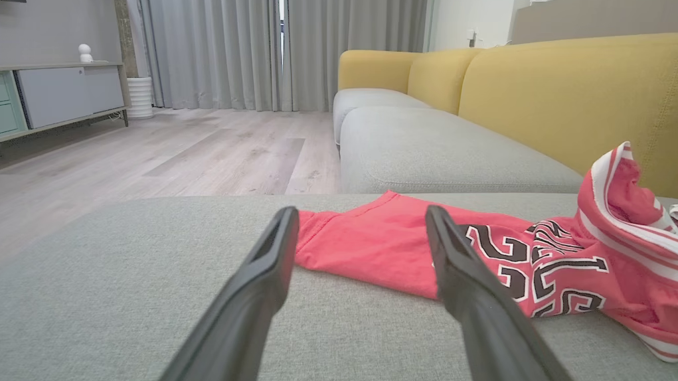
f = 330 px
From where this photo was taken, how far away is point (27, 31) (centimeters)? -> 210.8
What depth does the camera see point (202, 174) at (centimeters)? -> 168.3
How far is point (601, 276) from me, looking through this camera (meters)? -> 0.224
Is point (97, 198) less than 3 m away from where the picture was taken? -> Yes
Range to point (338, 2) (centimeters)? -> 338.3
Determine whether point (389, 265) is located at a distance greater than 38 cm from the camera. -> No
